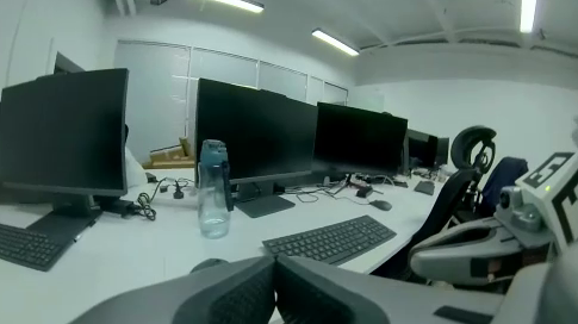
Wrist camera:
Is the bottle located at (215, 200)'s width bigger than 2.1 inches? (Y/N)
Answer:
Y.
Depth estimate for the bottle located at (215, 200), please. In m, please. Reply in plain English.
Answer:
The z-distance from the camera to the bottle located at (215, 200) is 0.438 metres.
